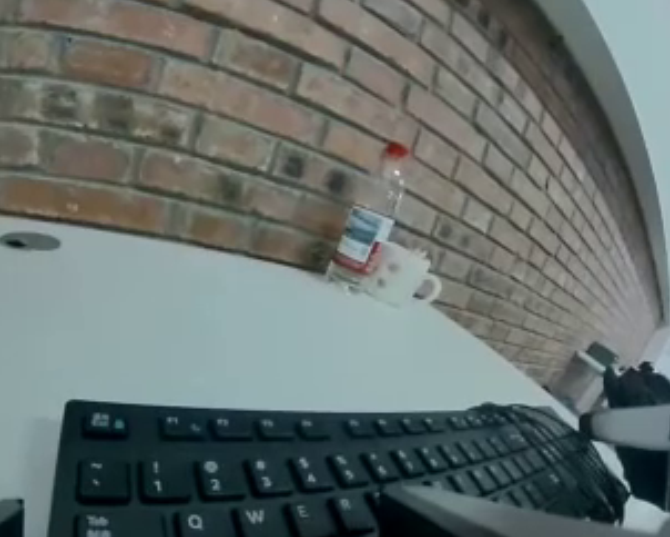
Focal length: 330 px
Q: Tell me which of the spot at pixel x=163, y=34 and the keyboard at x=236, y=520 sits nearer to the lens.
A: Should be the keyboard at x=236, y=520.
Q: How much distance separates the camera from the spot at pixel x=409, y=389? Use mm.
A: Looks like 305 mm.
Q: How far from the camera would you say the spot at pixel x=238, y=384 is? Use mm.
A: 196 mm from the camera.
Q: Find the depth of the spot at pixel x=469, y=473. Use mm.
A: Roughly 147 mm.
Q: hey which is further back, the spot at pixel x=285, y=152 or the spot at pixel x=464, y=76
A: The spot at pixel x=464, y=76, it's more distant.
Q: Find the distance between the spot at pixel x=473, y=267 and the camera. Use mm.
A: The camera is 820 mm from the spot at pixel x=473, y=267.
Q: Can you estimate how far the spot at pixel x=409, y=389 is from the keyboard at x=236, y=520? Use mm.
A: They're about 239 mm apart.
